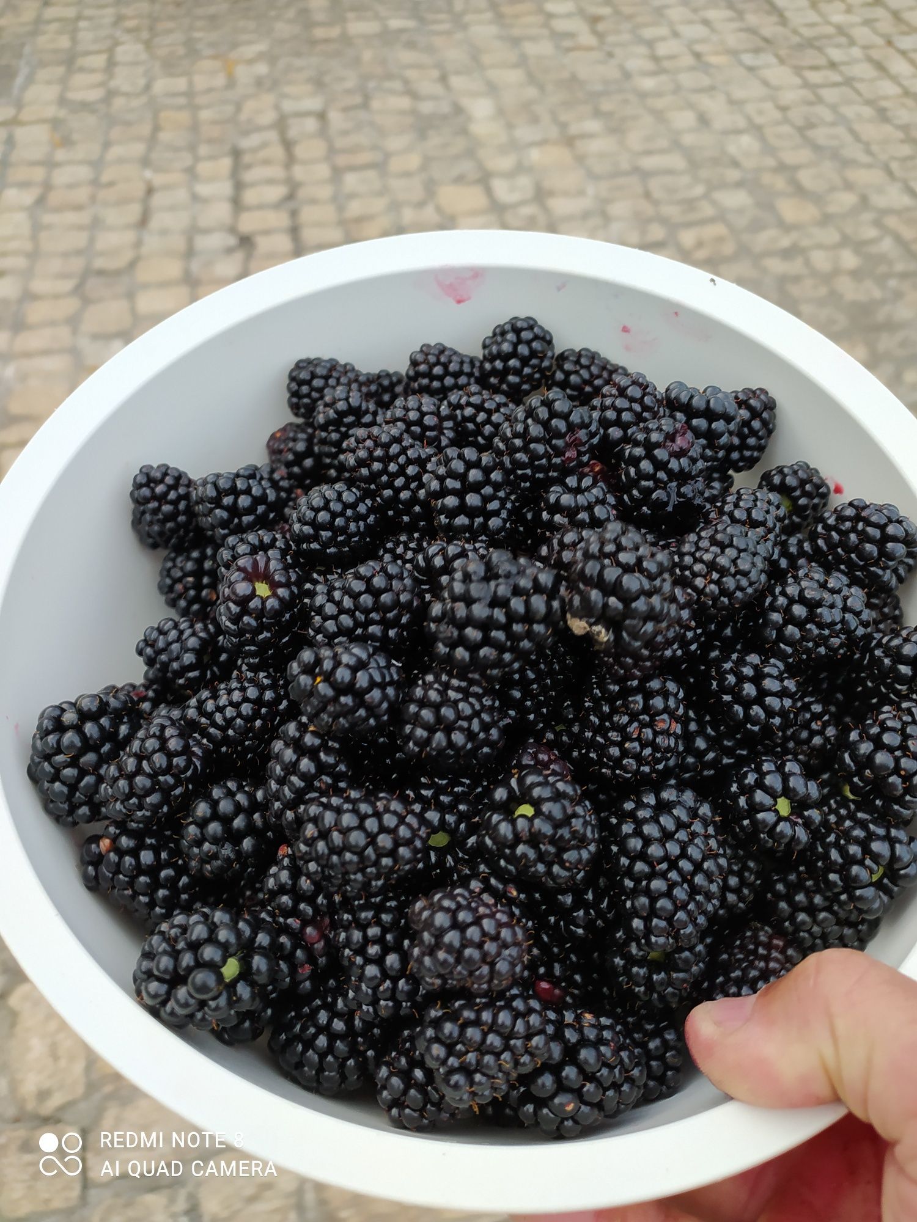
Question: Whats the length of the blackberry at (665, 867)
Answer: 27 millimeters.

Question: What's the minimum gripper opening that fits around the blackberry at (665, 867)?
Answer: 19 millimeters.

